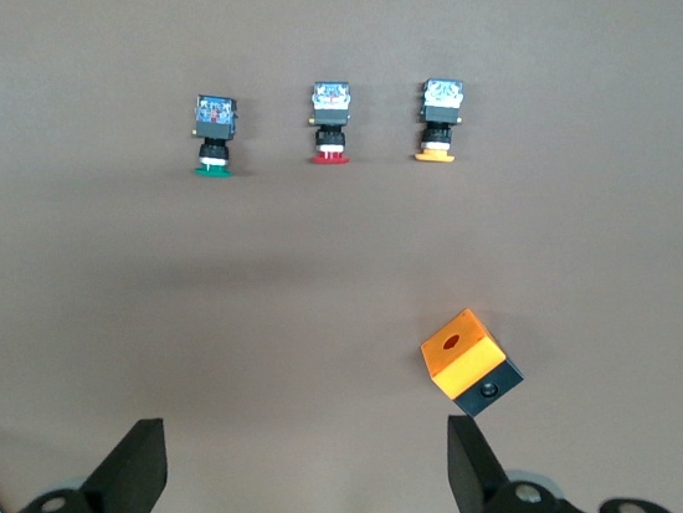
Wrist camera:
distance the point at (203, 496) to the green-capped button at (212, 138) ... 45 centimeters
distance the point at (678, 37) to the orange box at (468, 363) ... 38 centimeters
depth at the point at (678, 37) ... 46 centimeters
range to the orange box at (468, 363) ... 48 centimeters
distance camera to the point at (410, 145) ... 49 centimeters
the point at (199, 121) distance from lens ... 46 centimeters
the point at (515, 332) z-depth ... 55 centimeters
